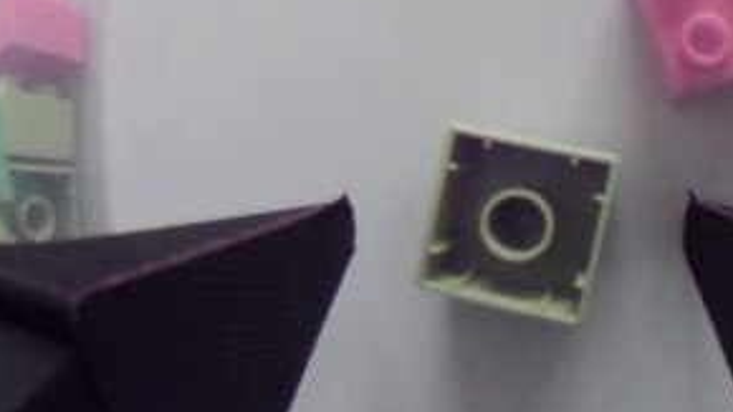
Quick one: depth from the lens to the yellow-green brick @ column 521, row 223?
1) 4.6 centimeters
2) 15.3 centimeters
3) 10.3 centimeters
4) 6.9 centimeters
3

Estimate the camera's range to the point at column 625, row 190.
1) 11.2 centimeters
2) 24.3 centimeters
1

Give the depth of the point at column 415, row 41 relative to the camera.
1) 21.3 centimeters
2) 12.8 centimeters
2

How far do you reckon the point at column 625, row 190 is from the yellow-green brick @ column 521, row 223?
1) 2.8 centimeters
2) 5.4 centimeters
1

